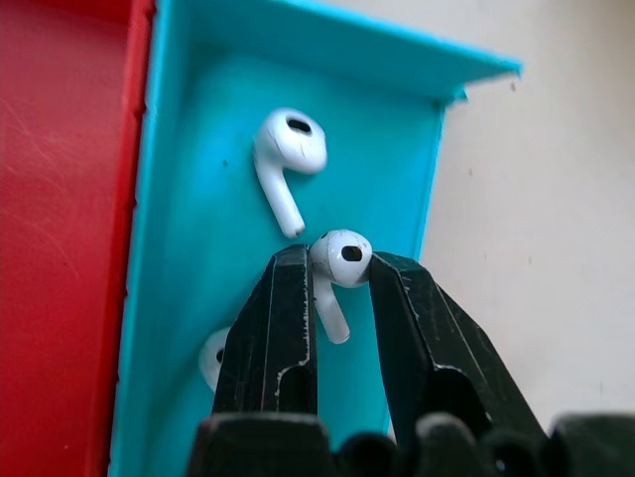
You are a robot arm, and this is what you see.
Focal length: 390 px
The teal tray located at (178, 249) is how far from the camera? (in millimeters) 105 mm
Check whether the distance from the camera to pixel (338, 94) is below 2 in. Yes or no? no
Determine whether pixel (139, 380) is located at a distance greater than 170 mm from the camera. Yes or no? no
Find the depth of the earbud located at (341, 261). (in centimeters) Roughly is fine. 9 cm
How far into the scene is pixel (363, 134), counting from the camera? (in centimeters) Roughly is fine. 11 cm
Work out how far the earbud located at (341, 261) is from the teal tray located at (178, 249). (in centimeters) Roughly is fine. 4 cm
